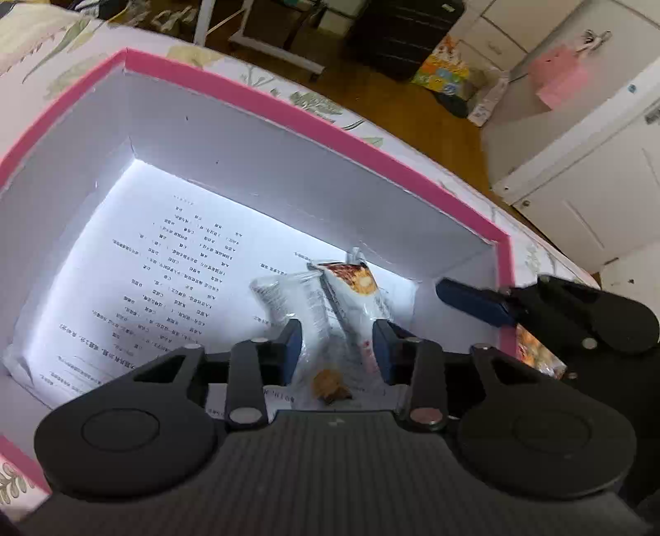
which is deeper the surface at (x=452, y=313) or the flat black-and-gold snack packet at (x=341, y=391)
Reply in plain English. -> I can't find the flat black-and-gold snack packet in this picture.
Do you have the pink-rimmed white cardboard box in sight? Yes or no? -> Yes
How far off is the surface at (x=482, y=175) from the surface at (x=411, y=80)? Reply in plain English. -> ~588 mm
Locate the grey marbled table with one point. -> I can't find the grey marbled table in this picture.
